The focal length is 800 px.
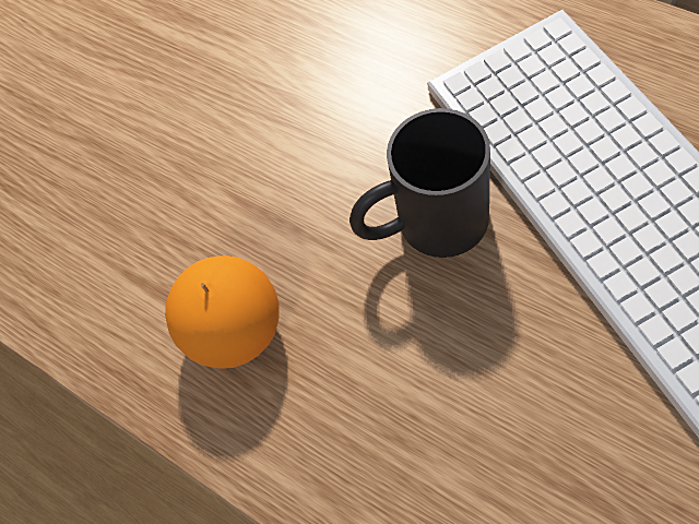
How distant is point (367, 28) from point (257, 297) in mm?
291

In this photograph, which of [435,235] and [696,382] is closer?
[696,382]

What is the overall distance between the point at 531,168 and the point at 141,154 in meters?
0.321

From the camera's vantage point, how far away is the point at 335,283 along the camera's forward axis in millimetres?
599

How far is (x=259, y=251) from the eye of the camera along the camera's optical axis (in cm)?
62.1

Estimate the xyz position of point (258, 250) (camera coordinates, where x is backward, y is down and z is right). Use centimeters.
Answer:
(-62.1, -0.9, -7.0)

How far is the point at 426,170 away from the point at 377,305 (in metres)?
0.108

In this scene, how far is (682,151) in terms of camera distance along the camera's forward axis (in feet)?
1.921

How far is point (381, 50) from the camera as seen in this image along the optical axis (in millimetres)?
689

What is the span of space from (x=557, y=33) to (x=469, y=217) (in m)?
0.201

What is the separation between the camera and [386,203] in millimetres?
623

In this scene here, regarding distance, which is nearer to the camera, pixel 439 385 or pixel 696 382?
pixel 696 382

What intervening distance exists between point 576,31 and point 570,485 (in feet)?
1.178

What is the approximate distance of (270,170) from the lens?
2.139ft

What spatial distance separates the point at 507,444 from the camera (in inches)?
20.83

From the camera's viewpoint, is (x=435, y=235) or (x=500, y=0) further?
(x=500, y=0)

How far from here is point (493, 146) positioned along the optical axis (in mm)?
614

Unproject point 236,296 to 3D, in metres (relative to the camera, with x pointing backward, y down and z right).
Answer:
(-0.529, 0.023, -0.074)

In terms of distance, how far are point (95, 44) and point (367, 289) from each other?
1.194ft

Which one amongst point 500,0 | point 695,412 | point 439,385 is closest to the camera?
point 695,412

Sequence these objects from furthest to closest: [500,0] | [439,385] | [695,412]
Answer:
1. [500,0]
2. [439,385]
3. [695,412]

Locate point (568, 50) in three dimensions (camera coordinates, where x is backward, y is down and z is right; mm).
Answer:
(-639, -168, 174)

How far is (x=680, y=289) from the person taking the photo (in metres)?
0.540
